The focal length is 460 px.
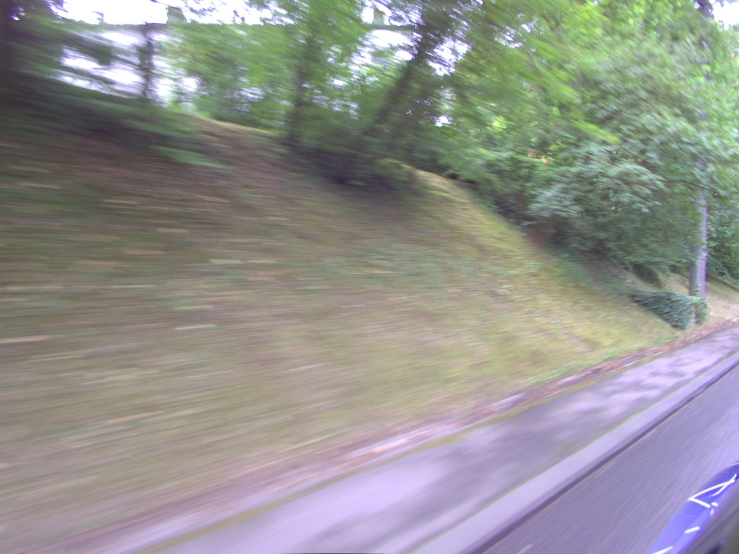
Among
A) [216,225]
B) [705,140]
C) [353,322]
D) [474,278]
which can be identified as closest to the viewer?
[353,322]

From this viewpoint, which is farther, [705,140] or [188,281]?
[705,140]

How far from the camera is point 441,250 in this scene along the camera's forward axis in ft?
27.7

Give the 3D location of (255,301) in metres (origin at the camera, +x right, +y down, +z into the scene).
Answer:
(-1.20, 0.25, 4.75)

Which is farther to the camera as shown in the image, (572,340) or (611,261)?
(611,261)

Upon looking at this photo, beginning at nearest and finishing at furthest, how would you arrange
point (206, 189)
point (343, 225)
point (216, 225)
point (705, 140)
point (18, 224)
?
point (18, 224) → point (216, 225) → point (206, 189) → point (343, 225) → point (705, 140)

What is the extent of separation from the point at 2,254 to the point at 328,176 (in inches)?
241

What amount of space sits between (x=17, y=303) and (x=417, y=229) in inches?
264

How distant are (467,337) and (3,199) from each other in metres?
5.47

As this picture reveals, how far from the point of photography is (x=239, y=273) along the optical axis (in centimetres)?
499

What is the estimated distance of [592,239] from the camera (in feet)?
43.4

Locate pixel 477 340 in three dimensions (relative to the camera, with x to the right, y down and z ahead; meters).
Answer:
(1.43, 0.81, 6.25)

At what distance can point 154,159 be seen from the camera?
6.38 meters

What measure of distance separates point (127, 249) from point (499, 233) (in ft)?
29.6

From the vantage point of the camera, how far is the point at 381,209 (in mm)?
8949

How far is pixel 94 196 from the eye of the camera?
4897mm

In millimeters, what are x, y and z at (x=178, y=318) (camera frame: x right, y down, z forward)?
(-1731, 364, 4046)

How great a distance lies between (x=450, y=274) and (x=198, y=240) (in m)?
4.22

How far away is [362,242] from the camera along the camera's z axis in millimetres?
7115

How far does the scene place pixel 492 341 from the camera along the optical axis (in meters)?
6.33

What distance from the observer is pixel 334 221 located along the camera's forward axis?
735cm

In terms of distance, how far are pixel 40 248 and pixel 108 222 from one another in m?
0.86

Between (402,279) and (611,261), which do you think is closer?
(402,279)
